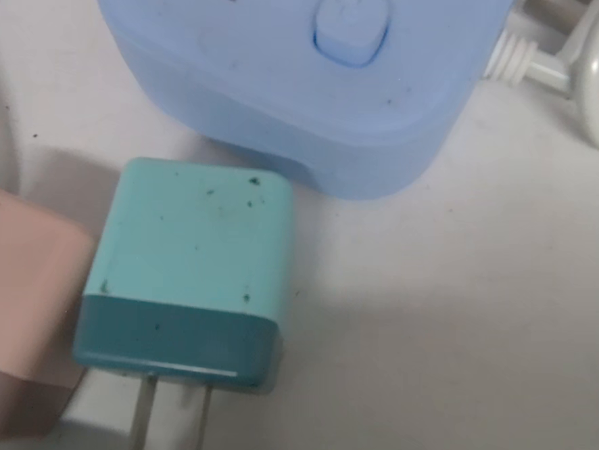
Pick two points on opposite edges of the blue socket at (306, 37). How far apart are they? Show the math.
True span ≈ 9.2 cm
Edge pixels: (114, 37), (497, 37)
Apparent span = 497 - 114 = 383 px
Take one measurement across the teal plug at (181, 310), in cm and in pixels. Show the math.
True span ≈ 4.2 cm
Edge pixels: (83, 297), (283, 325)
Apparent span = √((283 - 83)² + (325 - 297)²) = 202 px
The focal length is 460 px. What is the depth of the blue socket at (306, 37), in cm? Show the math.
Depth = focal length × true span / apparent span = 460 × 9.2 / 383 = 11.0 cm
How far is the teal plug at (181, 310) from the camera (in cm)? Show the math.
Depth = focal length × true span / apparent span = 460 × 4.2 / 202 = 9.6 cm
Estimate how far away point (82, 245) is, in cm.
10.0
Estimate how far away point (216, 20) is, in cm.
10.6
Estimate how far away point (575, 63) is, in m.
0.118
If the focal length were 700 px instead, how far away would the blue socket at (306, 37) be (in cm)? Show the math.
Depth = focal length × true span / apparent span = 700 × 9.2 / 383 = 16.8 cm
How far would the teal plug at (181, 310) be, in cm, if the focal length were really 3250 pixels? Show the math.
Depth = focal length × true span / apparent span = 3250 × 4.2 / 202 = 67.6 cm
